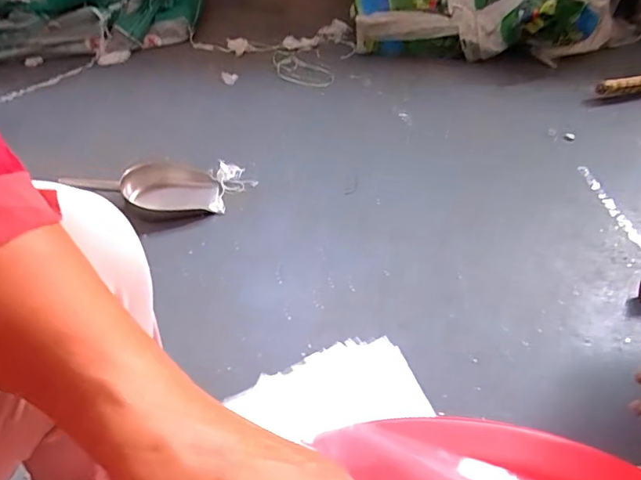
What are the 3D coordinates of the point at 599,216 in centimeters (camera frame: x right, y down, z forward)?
(52.6, -4.4, 94.0)

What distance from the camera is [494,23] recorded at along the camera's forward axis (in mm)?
1322

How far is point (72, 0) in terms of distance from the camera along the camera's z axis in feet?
4.228

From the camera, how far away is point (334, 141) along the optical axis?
1.194m

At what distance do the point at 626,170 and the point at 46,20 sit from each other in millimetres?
1391

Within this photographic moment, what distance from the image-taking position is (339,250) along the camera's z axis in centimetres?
88.8

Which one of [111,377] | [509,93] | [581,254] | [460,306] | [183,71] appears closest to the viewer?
[111,377]

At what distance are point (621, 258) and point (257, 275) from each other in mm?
628

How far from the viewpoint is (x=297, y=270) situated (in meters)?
0.845

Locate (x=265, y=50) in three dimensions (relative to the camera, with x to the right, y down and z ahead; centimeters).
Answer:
(-14.7, -50.8, 138.8)

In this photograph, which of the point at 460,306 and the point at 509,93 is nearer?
the point at 460,306

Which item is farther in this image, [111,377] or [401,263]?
[401,263]

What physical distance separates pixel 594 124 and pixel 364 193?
54.9 cm

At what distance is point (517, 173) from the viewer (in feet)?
3.364

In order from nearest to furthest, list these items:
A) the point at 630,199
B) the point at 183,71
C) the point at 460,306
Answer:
the point at 460,306 → the point at 630,199 → the point at 183,71

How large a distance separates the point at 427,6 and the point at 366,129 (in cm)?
41.2

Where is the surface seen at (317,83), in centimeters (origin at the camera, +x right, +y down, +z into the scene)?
(-0.6, -38.6, 126.8)

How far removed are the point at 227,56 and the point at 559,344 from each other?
3.653 feet

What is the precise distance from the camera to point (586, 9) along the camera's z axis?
3.869 feet

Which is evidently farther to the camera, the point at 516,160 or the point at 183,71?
the point at 183,71

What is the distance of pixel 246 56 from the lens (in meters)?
1.398

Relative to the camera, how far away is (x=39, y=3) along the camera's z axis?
1.269m

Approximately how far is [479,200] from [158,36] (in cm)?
99.6
